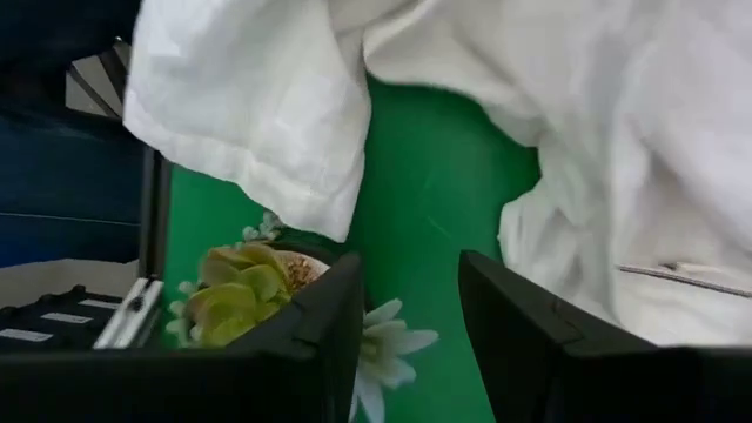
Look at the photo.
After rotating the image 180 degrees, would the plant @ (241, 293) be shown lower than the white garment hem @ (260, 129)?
No
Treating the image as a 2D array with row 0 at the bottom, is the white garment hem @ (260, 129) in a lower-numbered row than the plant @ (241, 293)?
No
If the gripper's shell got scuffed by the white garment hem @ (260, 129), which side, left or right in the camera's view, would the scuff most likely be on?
Left
